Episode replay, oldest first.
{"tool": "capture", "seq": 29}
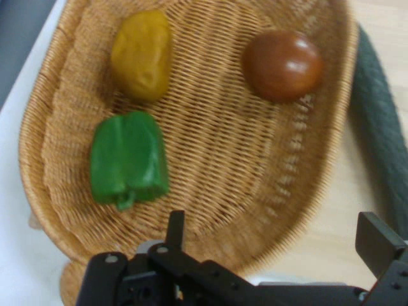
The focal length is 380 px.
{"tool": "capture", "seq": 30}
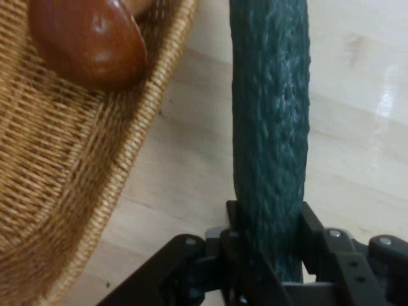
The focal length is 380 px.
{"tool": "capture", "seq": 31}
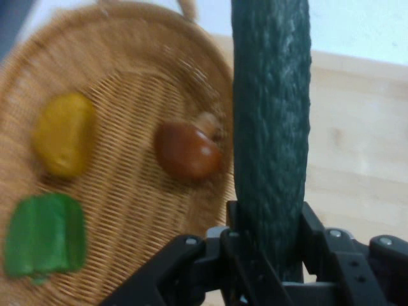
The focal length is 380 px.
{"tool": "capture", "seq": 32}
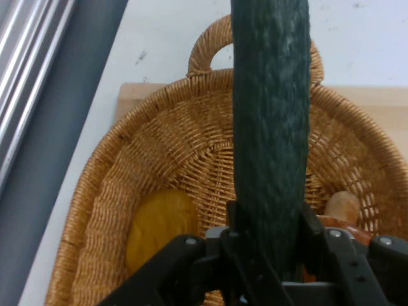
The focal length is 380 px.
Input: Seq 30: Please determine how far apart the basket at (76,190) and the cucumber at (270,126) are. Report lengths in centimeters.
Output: 15.4 centimetres
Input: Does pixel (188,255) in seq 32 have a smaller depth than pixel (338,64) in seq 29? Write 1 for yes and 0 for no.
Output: 1
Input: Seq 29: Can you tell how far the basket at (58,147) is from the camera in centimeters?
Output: 36.2 centimetres
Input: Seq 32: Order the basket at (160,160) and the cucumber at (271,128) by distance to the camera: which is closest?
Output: the cucumber
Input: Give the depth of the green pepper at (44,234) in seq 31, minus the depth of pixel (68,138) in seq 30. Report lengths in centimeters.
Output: 11.1 centimetres
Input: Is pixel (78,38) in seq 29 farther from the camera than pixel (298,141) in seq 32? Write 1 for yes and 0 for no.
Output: 1
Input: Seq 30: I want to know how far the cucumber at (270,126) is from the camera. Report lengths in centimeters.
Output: 14.6 centimetres
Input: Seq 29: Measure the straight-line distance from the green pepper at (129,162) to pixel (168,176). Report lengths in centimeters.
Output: 4.8 centimetres
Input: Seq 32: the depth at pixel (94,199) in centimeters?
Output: 32.5 centimetres
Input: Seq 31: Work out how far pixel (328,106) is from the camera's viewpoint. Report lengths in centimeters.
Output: 44.6 centimetres
